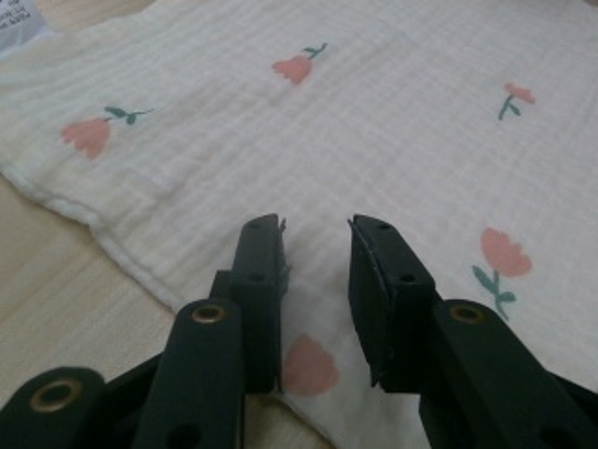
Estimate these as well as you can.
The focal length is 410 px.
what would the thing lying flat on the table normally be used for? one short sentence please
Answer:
it's a soft cloth, normally used for wiping or drying things.
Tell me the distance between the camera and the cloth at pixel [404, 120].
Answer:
Along the camera's viewing axis, the cloth at pixel [404, 120] is 168 millimetres out.
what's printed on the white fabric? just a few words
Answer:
pink flowers with green stems
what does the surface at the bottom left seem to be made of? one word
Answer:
wood
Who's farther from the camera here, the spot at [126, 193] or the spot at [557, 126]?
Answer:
Given the spot at [126, 193] and the spot at [557, 126], the farther one from the lens is the spot at [557, 126].
